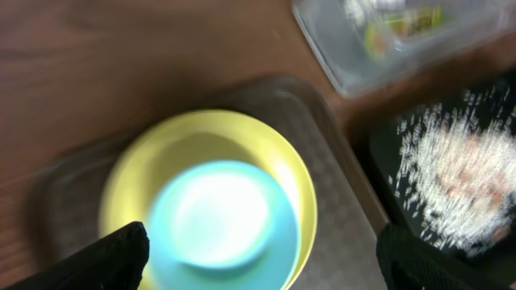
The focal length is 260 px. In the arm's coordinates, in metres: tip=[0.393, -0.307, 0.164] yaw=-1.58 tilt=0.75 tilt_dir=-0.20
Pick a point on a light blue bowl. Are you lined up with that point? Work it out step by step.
Light blue bowl: at (224, 233)
Where the gripper would land if it went straight down: (229, 227)
Offset right in the image ≈ -0.004 m
Offset up in the image ≈ -0.005 m
Image right, in the arm's axes = (cos(yaw), sin(yaw)) = (cos(-1.58), sin(-1.58)) = (-0.009, -1.000)
Image up, in the arm's axes = (-sin(yaw), cos(yaw)) = (1.000, -0.009)
Move = offset right · image right + offset up · image up = -0.004 · (-0.009, -1.000) + (-0.005) · (1.000, -0.009) = (-0.005, 0.004) m
Target = tip + move = (0.393, -0.307) + (-0.005, 0.004) = (0.388, -0.303) m
Distance to move = √((-0.005)² + 0.004²) = 0.006 m
Lined up (within 0.02 m)? 0.006 < 0.02, so yes
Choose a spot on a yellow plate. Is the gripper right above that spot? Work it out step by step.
Yellow plate: at (203, 136)
Where the gripper would land if it went straight down: (229, 227)
Offset right in the image ≈ -0.029 m
Offset up in the image ≈ 0.085 m
Image right, in the arm's axes = (cos(yaw), sin(yaw)) = (cos(-1.58), sin(-1.58)) = (-0.009, -1.000)
Image up, in the arm's axes = (-sin(yaw), cos(yaw)) = (1.000, -0.009)
Move = offset right · image right + offset up · image up = -0.029 · (-0.009, -1.000) + 0.085 · (1.000, -0.009) = (0.085, 0.028) m
Target = tip + move = (0.393, -0.307) + (0.085, 0.028) = (0.478, -0.279) m
Distance to move = √(0.085² + 0.028²) = 0.089 m
Lined up (within 0.02 m)? 0.089 ≥ 0.02, so no
